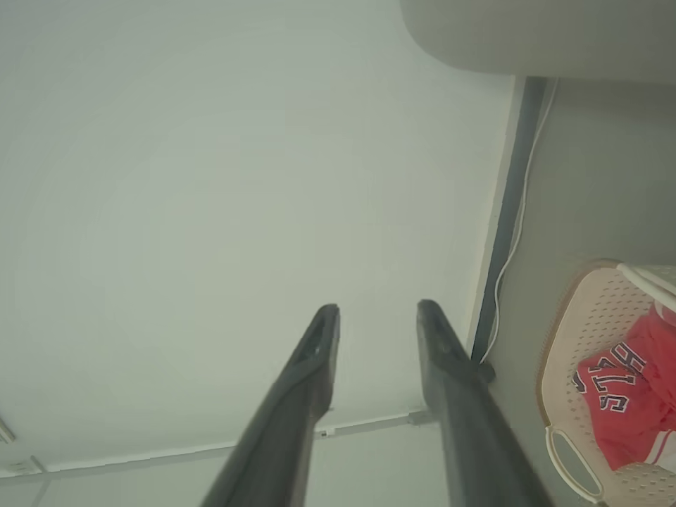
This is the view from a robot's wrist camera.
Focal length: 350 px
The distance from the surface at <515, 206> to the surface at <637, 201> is 0.304 m.
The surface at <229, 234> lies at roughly 0.721 m from the camera.
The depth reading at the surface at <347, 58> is 0.626 m.
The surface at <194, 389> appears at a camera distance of 0.862 m.
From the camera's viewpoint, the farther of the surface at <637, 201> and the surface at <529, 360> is the surface at <529, 360>.
